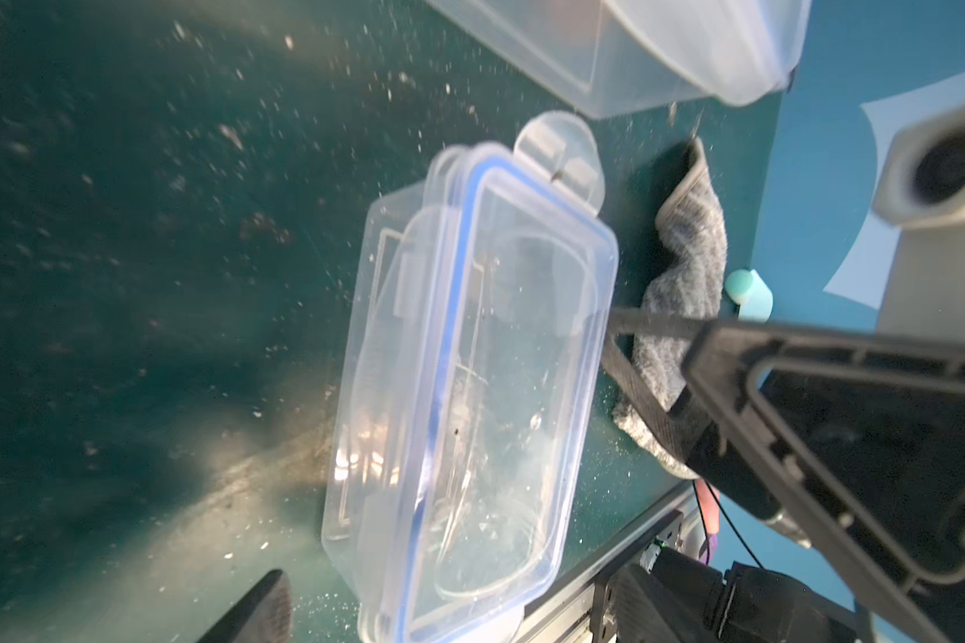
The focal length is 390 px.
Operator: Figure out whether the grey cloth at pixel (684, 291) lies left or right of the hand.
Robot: Relative to the gripper, the grey cloth is on the right.
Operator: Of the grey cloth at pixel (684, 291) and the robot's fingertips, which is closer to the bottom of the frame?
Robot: The robot's fingertips are nearer the bottom of the frame than the grey cloth at pixel (684, 291).
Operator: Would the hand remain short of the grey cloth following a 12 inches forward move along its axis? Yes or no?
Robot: No
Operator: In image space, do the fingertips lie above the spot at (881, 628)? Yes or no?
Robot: Yes.
